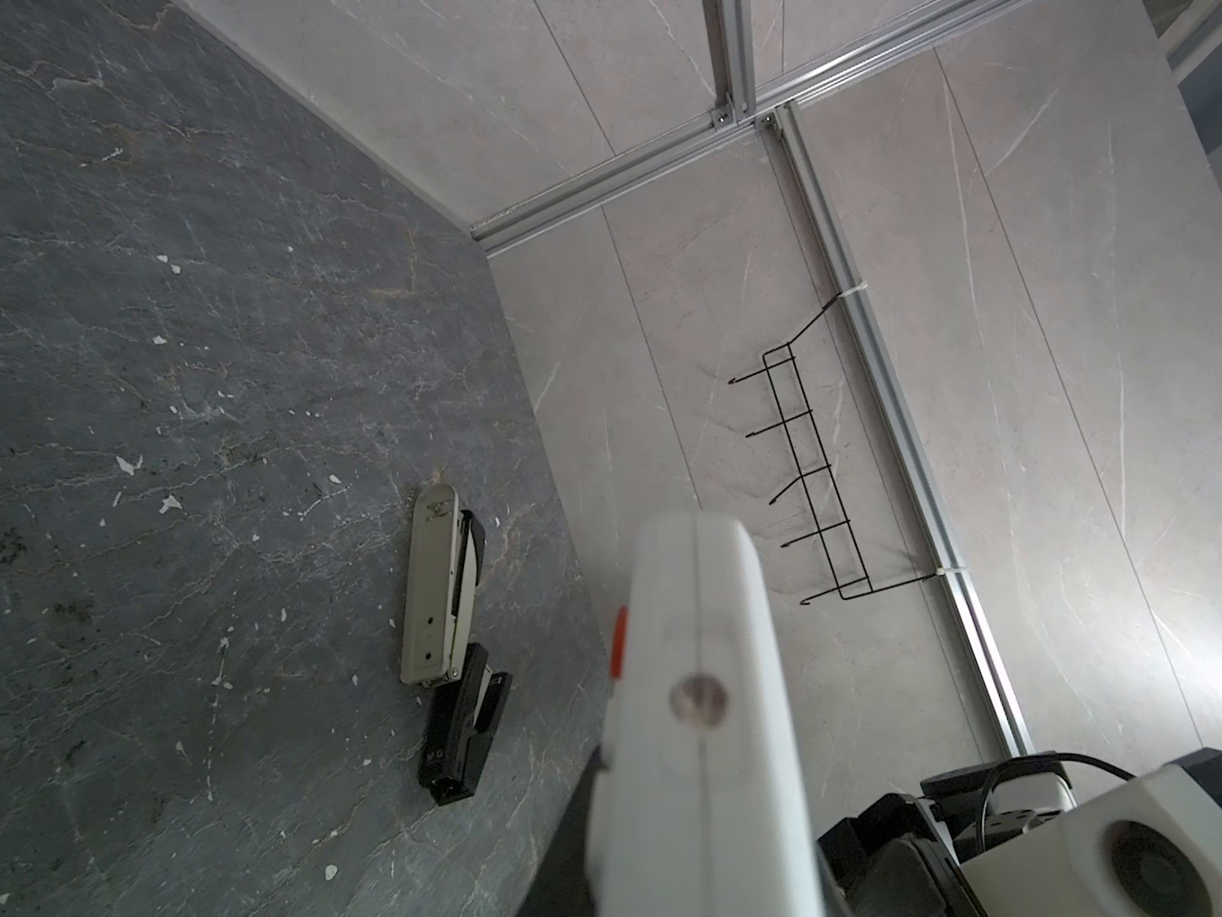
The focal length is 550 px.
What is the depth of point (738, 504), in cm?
79.0
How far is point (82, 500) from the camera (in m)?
0.248
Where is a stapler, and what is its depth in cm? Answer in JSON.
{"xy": [443, 662], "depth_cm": 39.8}
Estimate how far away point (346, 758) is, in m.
0.332
